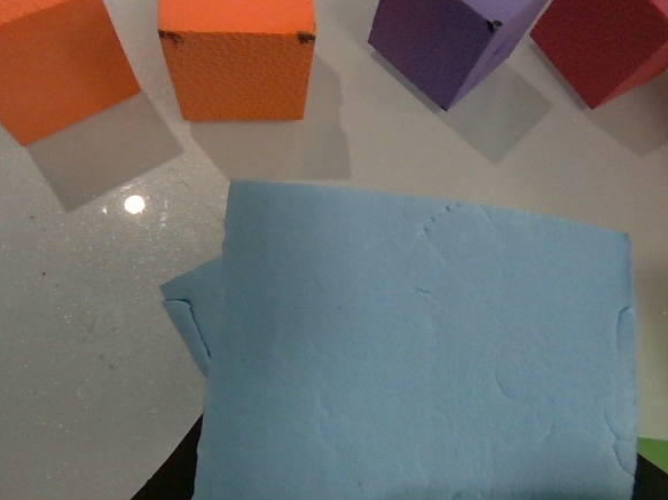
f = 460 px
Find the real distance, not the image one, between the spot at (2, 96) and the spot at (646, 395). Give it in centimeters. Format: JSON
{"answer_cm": 31.1}
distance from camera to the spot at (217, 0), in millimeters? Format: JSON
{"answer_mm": 173}
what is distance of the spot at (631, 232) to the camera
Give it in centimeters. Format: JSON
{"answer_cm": 24.4}
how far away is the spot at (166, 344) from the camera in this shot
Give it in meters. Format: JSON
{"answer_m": 0.193}
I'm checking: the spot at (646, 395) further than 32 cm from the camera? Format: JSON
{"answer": false}
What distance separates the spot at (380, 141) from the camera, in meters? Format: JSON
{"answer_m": 0.238}
